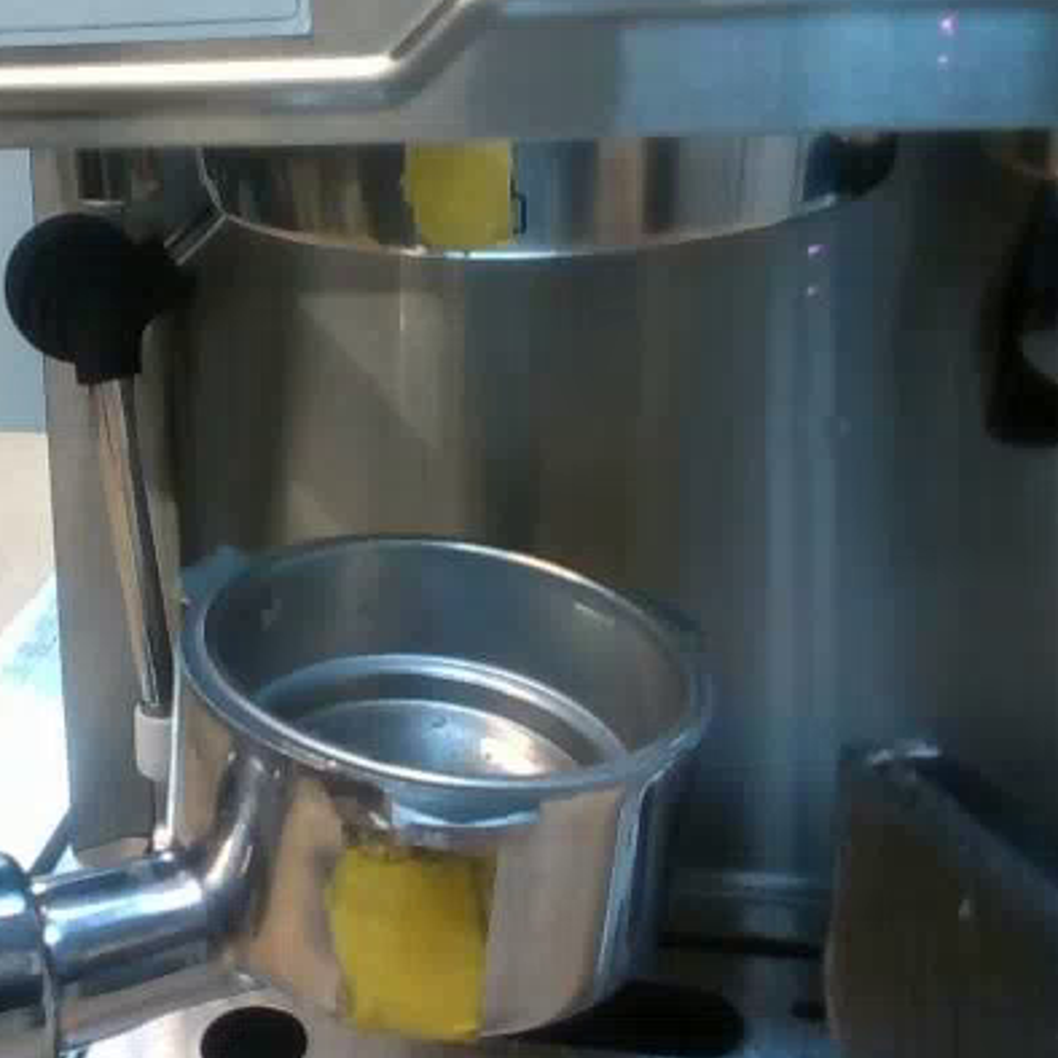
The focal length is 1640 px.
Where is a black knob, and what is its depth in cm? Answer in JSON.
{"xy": [87, 288], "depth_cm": 29.3}
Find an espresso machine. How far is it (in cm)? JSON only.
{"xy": [653, 226], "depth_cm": 18.9}
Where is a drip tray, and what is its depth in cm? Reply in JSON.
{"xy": [712, 1051], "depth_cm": 28.4}
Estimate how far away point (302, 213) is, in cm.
20.1
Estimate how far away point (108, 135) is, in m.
0.173
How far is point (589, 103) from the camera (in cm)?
16.1
